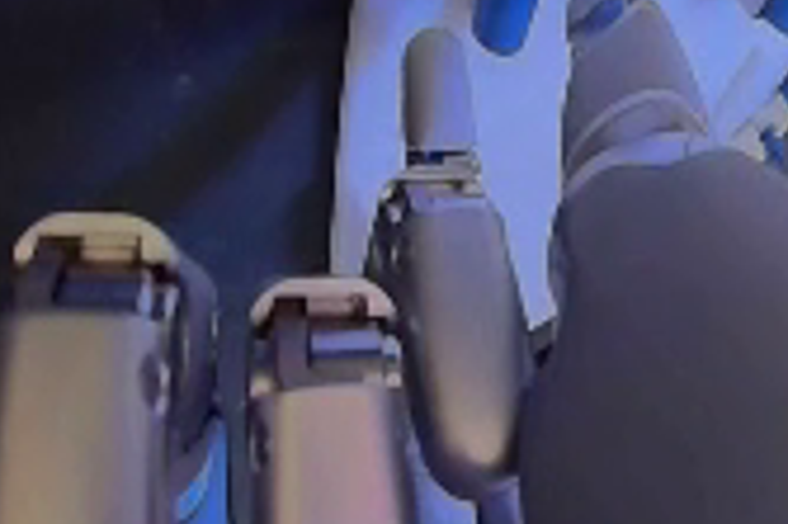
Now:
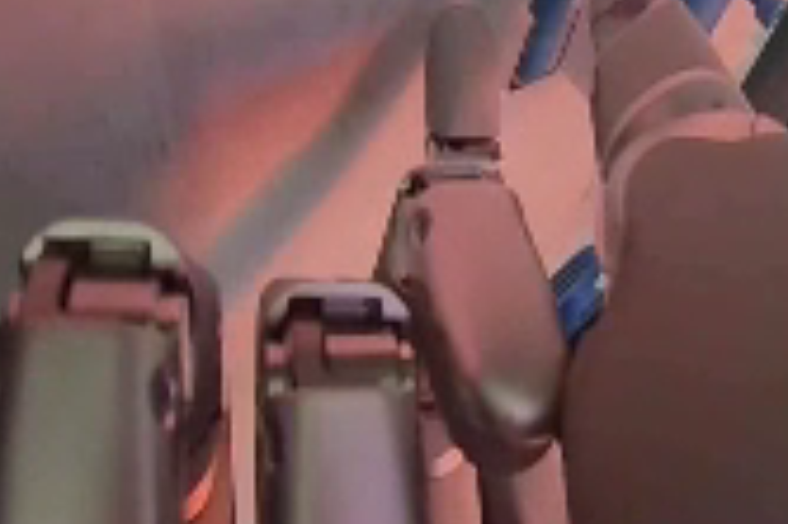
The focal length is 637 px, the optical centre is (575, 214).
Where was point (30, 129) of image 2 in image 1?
out of view
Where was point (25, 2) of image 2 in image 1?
out of view
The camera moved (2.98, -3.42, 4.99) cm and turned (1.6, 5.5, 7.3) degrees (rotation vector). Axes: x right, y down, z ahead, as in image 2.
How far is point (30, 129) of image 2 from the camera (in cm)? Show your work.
Match in image 1: out of view, so can't triangulate
Estimated depth: about 7.1 cm
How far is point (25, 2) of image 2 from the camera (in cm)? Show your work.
Match in image 1: out of view, so can't triangulate
Estimated depth: about 6.1 cm
